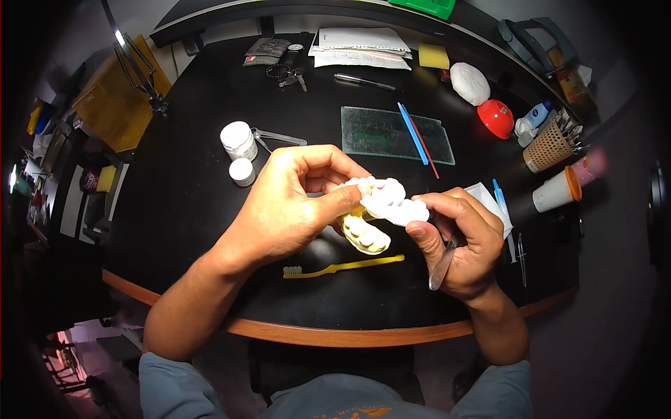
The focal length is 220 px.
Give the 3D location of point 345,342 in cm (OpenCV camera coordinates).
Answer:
(1.2, 15.8, 23.7)

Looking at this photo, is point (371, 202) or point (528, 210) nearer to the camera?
point (371, 202)

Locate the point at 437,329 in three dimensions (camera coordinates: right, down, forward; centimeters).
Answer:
(14.4, 15.9, 24.8)

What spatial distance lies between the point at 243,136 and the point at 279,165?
0.138m

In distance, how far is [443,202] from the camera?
16.1 centimetres

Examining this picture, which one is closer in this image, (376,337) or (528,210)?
(376,337)

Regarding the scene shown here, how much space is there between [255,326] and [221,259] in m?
0.131

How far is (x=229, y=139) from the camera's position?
247 mm

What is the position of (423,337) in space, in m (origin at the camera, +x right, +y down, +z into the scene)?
(0.120, 0.166, 0.242)

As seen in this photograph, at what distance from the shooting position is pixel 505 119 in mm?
348

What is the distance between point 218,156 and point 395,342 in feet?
1.236

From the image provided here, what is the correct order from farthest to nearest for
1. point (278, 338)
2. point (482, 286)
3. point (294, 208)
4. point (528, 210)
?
point (528, 210) → point (278, 338) → point (482, 286) → point (294, 208)

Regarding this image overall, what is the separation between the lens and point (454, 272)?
16.8 centimetres

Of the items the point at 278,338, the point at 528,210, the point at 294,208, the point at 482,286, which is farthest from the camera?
the point at 528,210

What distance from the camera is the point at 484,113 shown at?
377 millimetres

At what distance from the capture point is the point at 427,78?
1.448ft

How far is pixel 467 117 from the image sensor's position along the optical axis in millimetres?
432

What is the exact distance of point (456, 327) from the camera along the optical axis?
251 mm

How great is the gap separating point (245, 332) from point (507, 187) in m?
0.698

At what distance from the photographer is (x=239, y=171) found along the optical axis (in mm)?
263

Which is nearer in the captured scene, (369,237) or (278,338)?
(369,237)

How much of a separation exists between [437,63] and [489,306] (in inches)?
21.68

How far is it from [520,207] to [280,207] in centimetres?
64.8
